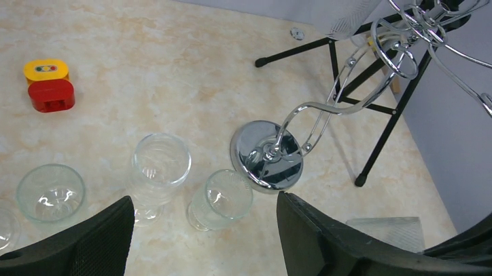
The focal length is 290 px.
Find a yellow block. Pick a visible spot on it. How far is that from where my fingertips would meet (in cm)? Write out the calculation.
Where the fingertips would meet: pixel (209, 201), depth ≈ 14.9 cm
Yellow block: pixel (47, 69), depth ≈ 45.6 cm
Ahead = object depth − fingertip depth = 45.6 − 14.9 = 30.7 cm
Right of the fingertips ≈ -25.4 cm
Down from the fingertips ≈ -16.6 cm
Distance = √(ahead² + right² + down²) = √(30.7² + (-25.4)² + (-16.6)²) = 43.2 cm
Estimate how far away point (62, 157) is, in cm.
44.0
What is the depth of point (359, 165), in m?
0.636
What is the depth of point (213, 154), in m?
0.527
